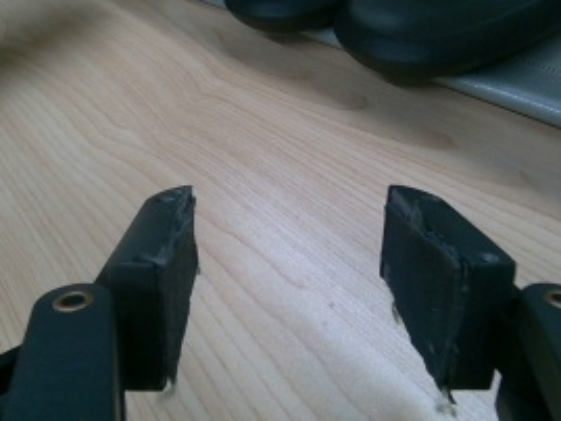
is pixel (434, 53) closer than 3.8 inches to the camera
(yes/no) no
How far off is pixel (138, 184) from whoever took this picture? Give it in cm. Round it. 24 centimeters from the camera.
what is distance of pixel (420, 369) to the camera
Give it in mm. About 157 millimeters from the camera.
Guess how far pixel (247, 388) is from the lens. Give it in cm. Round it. Approximately 17 centimeters.
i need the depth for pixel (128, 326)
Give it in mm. Maybe 72 millimeters.
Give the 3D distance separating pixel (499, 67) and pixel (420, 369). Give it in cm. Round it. Around 15 centimeters, point to point.
